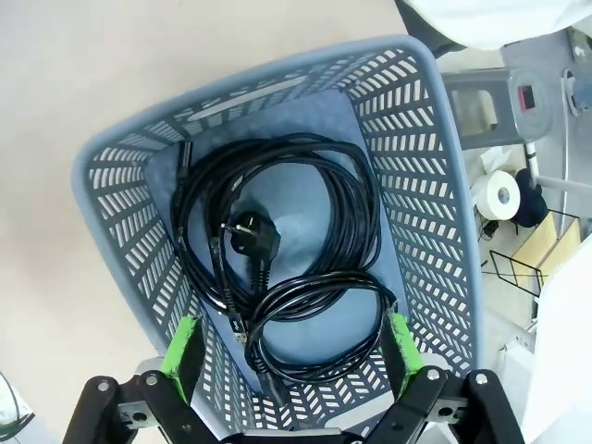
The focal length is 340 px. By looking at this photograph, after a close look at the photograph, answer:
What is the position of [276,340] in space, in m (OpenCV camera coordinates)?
(-0.020, 0.115, 0.332)

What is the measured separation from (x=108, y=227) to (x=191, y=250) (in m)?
0.127

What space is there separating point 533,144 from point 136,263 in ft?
6.307

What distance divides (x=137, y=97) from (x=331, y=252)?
0.229 meters

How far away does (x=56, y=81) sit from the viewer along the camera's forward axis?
231 mm

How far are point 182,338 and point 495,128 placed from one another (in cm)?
122.3

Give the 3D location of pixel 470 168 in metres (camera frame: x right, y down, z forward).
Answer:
(0.789, -0.273, 1.358)

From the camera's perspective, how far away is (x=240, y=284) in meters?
0.307

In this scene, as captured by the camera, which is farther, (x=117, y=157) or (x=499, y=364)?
(x=499, y=364)

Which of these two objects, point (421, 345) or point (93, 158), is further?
point (421, 345)

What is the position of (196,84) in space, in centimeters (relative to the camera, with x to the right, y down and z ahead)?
(-8.7, -12.6, 26.5)

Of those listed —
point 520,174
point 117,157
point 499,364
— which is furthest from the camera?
point 499,364

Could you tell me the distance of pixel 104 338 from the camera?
0.968 ft

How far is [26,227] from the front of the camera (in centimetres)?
25.3

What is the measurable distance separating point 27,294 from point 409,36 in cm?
40.6

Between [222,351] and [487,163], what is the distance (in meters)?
1.493

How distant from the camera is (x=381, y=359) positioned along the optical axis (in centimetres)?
34.3

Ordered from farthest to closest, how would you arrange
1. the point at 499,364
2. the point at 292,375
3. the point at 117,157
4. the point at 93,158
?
the point at 499,364 > the point at 292,375 > the point at 117,157 > the point at 93,158

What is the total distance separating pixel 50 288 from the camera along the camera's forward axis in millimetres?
271

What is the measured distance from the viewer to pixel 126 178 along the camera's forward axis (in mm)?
215

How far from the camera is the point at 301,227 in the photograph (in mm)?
311

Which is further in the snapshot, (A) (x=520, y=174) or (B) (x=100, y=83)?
(A) (x=520, y=174)

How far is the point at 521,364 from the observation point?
58.93 inches
